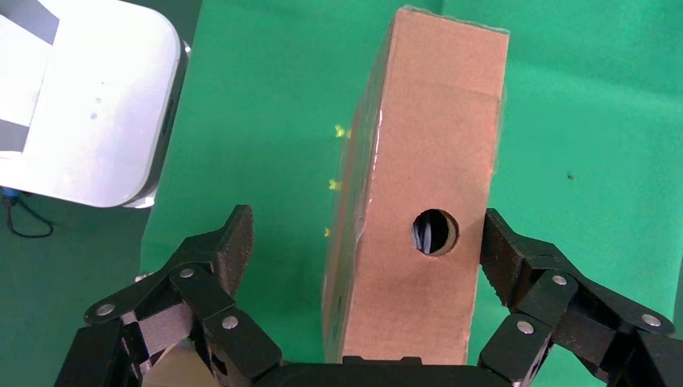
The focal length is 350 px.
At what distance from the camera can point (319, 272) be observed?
0.373 meters

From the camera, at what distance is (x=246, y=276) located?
14.81 inches

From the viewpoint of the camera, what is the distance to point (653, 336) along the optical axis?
8.5 centimetres

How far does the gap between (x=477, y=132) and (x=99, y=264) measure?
120.0 centimetres

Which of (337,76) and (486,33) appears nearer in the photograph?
(486,33)

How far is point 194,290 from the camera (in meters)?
0.096

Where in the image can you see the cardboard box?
(426,210)

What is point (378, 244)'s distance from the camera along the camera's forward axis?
0.432 ft

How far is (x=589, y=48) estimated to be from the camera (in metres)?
0.376

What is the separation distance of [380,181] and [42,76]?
0.937m

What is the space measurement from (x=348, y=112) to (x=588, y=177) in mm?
265

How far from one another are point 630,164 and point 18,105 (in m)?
1.066

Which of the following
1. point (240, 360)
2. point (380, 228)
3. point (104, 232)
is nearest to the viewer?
point (240, 360)

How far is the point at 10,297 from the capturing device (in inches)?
40.66

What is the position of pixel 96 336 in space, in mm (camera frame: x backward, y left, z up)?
(-82, 58, -33)

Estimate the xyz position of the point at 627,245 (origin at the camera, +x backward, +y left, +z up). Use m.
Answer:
(-0.366, -0.299, -0.051)

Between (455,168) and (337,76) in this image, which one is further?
(337,76)

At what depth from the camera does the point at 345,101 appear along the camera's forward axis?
1.248 feet
